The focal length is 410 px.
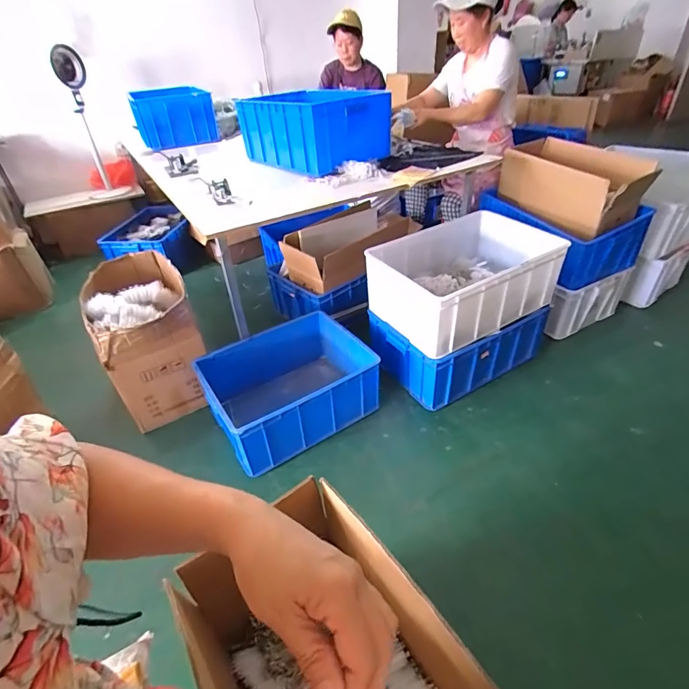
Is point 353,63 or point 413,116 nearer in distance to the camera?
point 413,116

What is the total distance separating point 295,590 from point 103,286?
5.644ft

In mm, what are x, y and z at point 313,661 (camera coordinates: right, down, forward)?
(-17, 179, 229)

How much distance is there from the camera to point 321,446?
4.413ft

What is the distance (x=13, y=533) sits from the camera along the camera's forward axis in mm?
196

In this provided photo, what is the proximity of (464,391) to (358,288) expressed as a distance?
26.60 inches

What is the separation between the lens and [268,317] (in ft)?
7.132

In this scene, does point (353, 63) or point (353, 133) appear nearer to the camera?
point (353, 133)

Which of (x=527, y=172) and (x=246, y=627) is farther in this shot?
(x=527, y=172)

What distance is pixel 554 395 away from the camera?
149.1cm

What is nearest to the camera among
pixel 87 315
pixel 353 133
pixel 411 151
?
pixel 87 315

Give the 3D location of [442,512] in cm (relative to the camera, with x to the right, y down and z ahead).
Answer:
(28.1, 48.3, 116.5)

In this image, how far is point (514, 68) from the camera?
1.648 meters

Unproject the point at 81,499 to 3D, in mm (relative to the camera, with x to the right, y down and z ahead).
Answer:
(-179, 105, 277)

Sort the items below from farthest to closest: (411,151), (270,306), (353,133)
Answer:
1. (270,306)
2. (411,151)
3. (353,133)

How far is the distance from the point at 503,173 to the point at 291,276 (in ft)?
3.348

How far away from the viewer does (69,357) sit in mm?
1990

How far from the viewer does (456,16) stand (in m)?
1.553

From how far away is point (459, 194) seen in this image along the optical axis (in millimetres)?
1795

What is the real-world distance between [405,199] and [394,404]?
1182mm

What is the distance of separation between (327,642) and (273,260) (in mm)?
2143

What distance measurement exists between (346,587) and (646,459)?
147.4 cm

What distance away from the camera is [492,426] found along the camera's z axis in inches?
55.56
